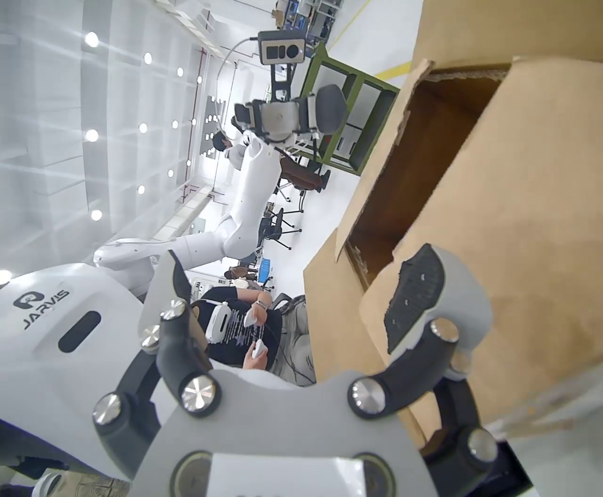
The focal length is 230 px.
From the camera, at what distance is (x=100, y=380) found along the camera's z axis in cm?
29.4

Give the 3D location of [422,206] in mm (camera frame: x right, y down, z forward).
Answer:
(210, -59, 347)

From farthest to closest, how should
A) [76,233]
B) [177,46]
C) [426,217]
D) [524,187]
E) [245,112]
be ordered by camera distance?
[177,46] > [76,233] > [245,112] > [426,217] > [524,187]

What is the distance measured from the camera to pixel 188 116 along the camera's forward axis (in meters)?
6.126

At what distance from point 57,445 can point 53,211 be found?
5267 mm

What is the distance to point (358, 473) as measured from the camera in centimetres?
4.6

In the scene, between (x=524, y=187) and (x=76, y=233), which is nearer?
(x=524, y=187)

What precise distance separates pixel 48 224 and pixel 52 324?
5210mm

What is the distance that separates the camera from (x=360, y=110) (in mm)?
1899

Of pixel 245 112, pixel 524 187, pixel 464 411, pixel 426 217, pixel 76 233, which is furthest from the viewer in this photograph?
pixel 76 233

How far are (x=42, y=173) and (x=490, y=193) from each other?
5431 mm

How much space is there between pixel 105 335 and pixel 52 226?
5.239 m

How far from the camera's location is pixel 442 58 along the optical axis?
195 millimetres

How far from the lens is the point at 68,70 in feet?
10.702

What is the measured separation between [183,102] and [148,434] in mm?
7374

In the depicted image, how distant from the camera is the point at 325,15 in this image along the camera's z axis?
4.345m

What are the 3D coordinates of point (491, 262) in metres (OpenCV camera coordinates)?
(0.120, 0.011, 0.126)

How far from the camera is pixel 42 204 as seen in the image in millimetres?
3590

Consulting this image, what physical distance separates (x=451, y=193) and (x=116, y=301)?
0.478 metres

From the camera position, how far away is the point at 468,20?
0.158 m

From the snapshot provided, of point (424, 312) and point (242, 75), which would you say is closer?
point (424, 312)

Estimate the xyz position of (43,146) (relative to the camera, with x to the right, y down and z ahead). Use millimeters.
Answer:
(-3891, -1572, 3345)

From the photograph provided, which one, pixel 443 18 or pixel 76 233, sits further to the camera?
pixel 76 233
